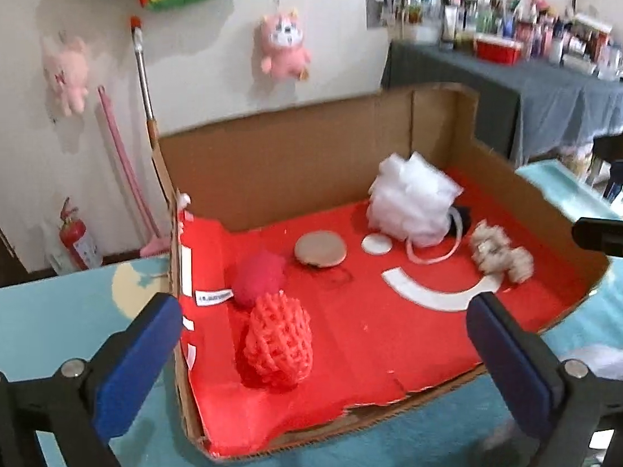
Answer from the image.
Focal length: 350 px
Q1. In this frame rotated by 180 degrees, is the white bath pouf at (410, 200) to the left or right of the dark red pouf at (258, 277)?
A1. left

Q2. So that the arms' paths don't cross, which object should the left-hand arm in the image handle, the white bath pouf at (410, 200) or the dark red pouf at (258, 277)?
A2. the dark red pouf

Q3. Using screen coordinates where y increases downward, is the dy needed to move a cursor from the dark red pouf at (258, 277) to the white bath pouf at (410, 200) positive or negative?
A3. negative

Q4. Assuming grippers parked at each side edge of the image and the closer one picks things up, will the right gripper pick up the cream crochet scrunchie at (498, 254)?
A4. yes

